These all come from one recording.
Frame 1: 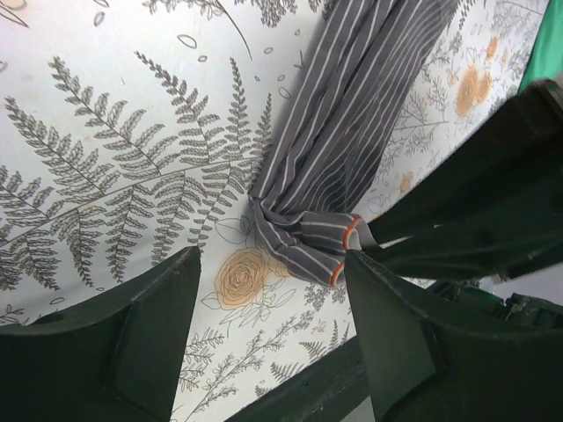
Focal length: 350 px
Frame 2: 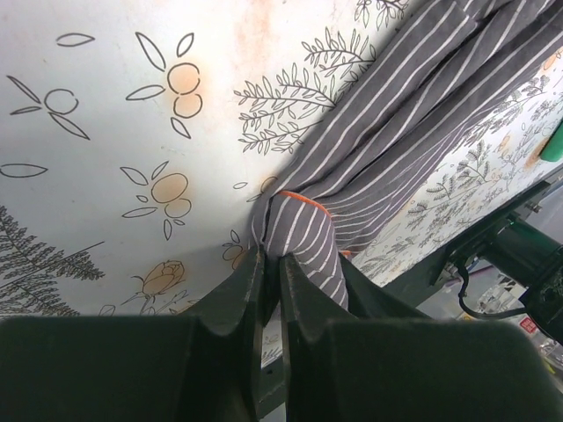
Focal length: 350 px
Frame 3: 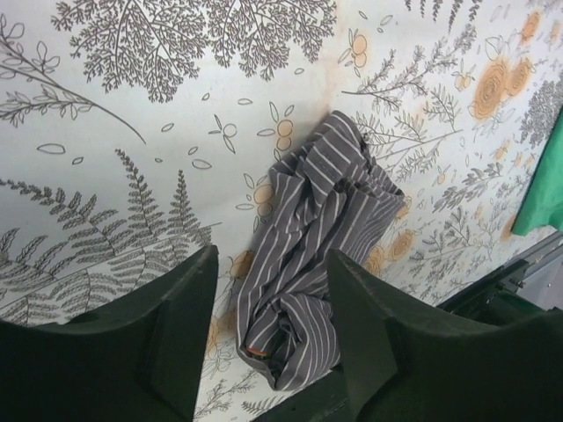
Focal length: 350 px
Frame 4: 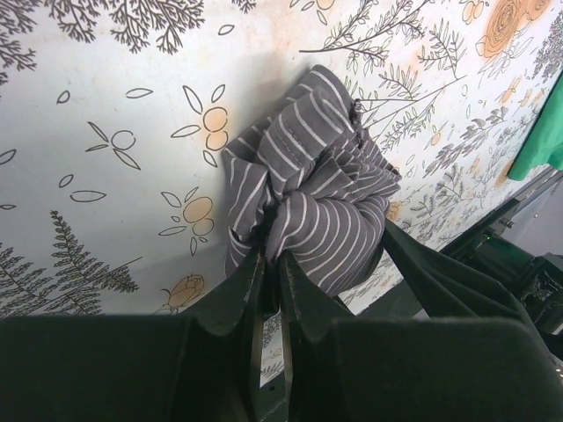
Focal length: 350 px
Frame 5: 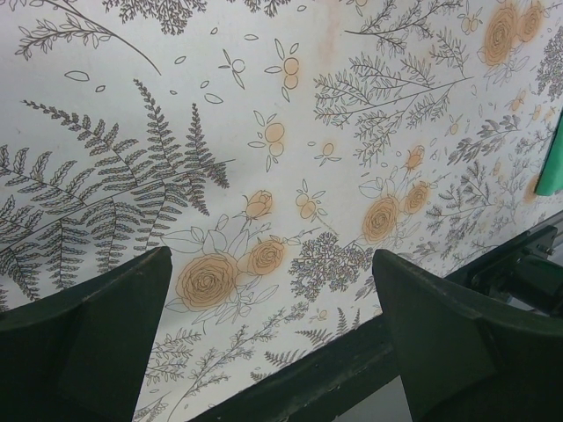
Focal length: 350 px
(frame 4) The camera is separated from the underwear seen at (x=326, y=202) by 14 centimeters.
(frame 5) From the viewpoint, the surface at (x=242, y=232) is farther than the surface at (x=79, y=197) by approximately 6 centimeters.
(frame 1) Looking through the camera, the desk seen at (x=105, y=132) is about 13 centimeters away.
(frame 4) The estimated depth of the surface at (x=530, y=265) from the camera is 39 centimeters.
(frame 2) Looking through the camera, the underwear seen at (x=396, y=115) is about 15 centimeters away.
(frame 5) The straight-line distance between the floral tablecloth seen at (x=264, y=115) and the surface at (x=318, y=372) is 24 centimeters.
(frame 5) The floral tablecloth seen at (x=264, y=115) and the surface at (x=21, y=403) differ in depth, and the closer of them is the surface at (x=21, y=403).
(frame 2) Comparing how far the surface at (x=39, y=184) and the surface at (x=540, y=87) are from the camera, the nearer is the surface at (x=39, y=184).
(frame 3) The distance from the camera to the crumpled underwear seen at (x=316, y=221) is 19 centimeters.
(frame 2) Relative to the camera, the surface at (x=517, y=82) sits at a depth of 16 centimeters.
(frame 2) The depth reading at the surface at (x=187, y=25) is 9 centimeters.
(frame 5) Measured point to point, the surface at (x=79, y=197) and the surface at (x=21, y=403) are 11 centimeters apart.
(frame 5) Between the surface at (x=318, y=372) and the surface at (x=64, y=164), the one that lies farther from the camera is the surface at (x=318, y=372).
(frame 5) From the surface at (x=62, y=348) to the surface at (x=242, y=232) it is 14 centimeters.
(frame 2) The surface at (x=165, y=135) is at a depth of 10 centimeters.
